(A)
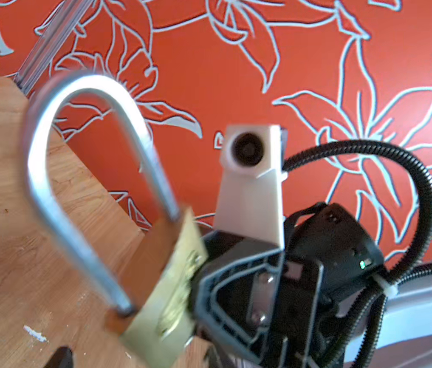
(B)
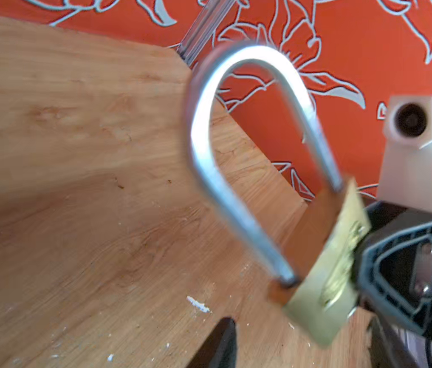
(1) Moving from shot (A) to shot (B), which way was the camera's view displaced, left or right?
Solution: left
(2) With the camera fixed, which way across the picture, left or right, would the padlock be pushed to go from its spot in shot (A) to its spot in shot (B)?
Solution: right
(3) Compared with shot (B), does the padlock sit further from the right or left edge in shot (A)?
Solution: right
